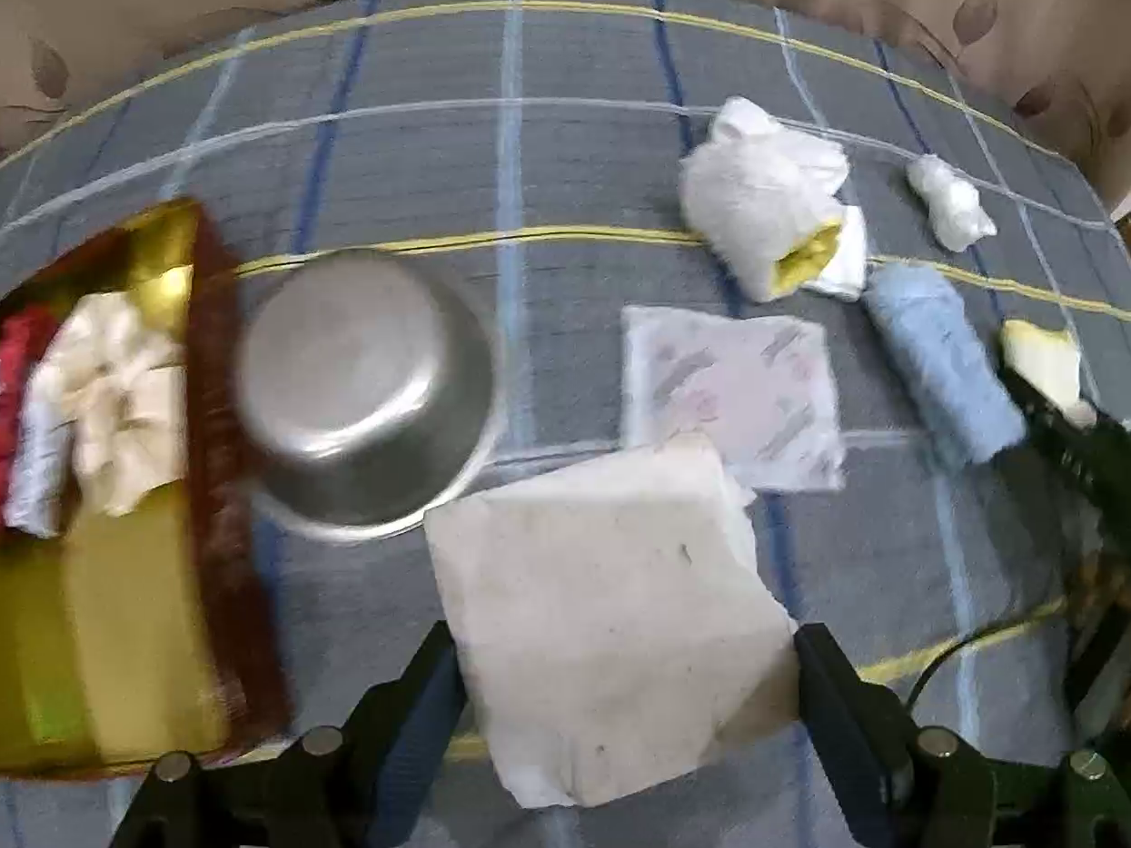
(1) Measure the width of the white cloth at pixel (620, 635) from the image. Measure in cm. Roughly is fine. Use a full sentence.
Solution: A gripper closing on the white cloth at pixel (620, 635) needs an opening of about 6 cm.
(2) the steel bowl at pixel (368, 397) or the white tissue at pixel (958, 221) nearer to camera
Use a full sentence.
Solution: Between the steel bowl at pixel (368, 397) and the white tissue at pixel (958, 221), the one more in the foreground is the steel bowl.
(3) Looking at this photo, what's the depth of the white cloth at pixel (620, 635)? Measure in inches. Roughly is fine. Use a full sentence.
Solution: Seen from the camera, the white cloth at pixel (620, 635) lies at a depth of 4 in.
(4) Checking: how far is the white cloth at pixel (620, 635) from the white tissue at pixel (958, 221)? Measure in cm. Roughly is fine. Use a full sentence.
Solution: The 3D distance between the white cloth at pixel (620, 635) and the white tissue at pixel (958, 221) comes to 34 cm.
